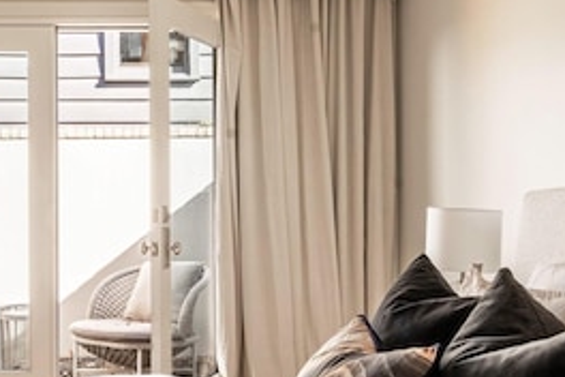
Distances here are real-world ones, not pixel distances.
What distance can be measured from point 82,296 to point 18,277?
1536 millimetres

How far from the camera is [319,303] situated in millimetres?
4131

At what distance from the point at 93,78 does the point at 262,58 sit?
159 cm

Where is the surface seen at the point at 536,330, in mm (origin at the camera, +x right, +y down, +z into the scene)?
(449, 259, 1559)

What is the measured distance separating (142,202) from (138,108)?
2.20ft

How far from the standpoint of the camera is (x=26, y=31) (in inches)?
159

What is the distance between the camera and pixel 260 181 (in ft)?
13.6

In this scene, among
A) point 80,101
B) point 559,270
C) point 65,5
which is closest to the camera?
point 559,270

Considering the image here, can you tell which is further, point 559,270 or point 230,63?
point 230,63

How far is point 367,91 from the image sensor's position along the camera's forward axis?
14.1 feet

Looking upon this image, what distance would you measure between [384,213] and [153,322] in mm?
1358

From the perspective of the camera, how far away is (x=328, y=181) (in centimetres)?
414

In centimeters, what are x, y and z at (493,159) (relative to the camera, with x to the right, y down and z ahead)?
(81, -11, 339)

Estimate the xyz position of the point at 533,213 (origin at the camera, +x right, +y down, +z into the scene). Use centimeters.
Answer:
(79, 8, 277)

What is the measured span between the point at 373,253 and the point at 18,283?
1.84 meters

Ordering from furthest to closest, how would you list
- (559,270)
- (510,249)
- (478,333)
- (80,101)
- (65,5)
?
(80,101) > (65,5) > (510,249) > (559,270) > (478,333)

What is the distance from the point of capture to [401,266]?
433 centimetres

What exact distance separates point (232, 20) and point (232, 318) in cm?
150

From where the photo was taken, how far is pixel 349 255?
420cm

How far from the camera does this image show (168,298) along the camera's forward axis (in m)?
3.61

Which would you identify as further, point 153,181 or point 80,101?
point 80,101

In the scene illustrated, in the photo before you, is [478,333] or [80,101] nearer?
[478,333]

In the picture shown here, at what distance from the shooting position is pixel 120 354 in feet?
14.8
